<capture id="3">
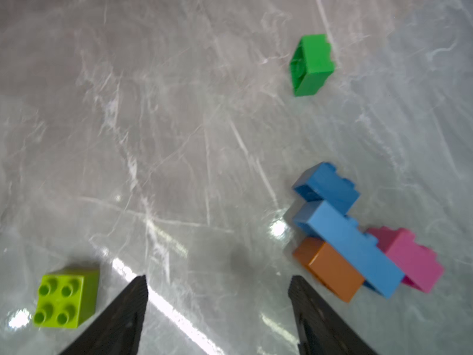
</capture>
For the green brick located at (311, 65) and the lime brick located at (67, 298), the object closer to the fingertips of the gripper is the lime brick.
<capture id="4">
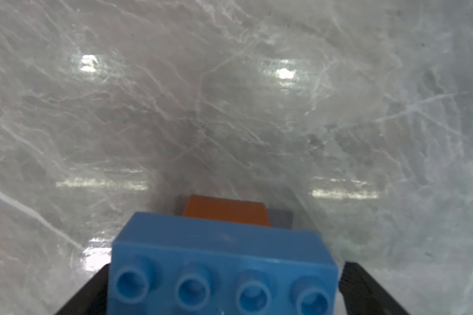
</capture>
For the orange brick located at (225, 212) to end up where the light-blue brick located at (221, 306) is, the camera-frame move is 0.0 cm left, 1.5 cm down and 2.9 cm back.
